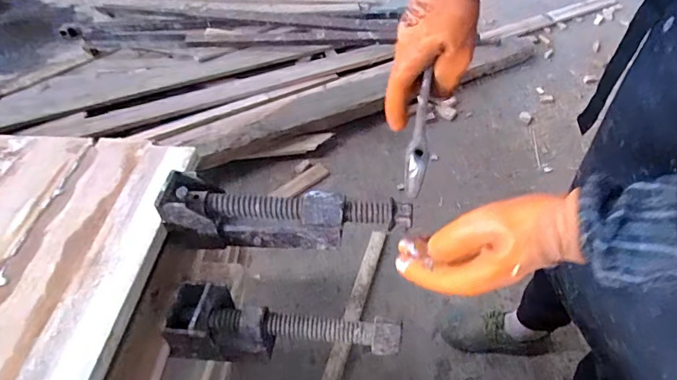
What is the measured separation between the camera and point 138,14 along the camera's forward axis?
190.4cm

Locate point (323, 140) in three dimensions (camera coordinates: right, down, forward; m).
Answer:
(-0.036, -0.149, 1.400)

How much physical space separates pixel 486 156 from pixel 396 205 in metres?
1.014

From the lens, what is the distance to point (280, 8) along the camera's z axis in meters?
1.942

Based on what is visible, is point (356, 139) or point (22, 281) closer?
point (22, 281)

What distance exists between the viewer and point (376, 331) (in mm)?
416

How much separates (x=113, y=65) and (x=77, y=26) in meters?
0.358

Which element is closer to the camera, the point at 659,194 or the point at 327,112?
the point at 659,194

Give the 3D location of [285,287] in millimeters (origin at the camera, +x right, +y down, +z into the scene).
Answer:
(-115, 222, 1109)

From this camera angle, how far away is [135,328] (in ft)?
1.412

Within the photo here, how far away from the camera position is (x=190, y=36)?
1758mm

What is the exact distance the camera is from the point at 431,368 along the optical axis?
97.6cm

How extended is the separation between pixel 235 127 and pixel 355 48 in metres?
0.564

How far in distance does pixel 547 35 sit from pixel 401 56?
1603 mm

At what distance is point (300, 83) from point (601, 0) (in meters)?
1.485

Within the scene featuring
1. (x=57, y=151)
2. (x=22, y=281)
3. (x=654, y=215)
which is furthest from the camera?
(x=57, y=151)

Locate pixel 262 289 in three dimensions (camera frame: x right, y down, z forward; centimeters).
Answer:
(-16.4, 22.2, 109.4)

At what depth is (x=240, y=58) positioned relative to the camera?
1.656 metres

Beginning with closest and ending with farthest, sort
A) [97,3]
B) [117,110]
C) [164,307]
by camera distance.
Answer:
[164,307], [117,110], [97,3]

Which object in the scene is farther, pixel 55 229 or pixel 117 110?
pixel 117 110

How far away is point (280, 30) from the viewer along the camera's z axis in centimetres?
176.4

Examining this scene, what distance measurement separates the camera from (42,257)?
430mm

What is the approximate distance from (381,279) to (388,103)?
71.8 centimetres
